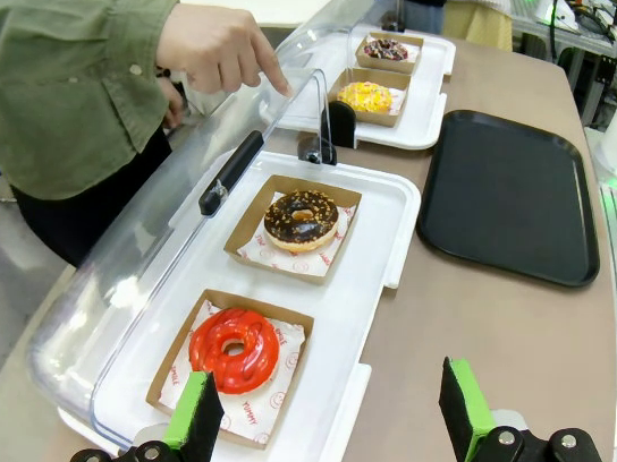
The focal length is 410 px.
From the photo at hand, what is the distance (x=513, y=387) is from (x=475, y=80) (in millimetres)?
661

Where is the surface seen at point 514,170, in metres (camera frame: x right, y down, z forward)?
(0.331, -0.101, 0.602)

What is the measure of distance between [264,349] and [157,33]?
311 mm

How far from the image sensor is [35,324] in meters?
1.504

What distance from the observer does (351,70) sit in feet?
2.510

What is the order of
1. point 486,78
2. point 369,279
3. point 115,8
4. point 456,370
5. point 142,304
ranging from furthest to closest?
point 486,78
point 369,279
point 115,8
point 142,304
point 456,370

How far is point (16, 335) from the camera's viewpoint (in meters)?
1.468

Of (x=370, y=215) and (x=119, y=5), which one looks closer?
(x=119, y=5)

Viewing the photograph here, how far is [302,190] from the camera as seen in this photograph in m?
0.559

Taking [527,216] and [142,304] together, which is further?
[527,216]

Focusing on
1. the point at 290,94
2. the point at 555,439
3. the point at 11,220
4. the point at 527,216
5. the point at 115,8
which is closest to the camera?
the point at 555,439

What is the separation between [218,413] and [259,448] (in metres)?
0.252

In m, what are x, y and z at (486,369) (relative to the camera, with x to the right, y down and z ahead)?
(0.191, 0.146, 0.394)

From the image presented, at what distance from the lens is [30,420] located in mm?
1215

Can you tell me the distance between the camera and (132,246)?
0.301m

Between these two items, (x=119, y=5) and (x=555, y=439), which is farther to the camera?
(x=119, y=5)

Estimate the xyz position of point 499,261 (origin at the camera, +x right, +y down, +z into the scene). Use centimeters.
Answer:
(24.5, 3.6, 48.8)

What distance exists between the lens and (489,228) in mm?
524

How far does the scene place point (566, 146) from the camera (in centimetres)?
63.6

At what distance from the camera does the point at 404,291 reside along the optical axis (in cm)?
46.7

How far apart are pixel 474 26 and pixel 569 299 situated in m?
1.621

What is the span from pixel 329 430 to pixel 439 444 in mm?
111

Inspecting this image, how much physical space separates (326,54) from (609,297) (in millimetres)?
515
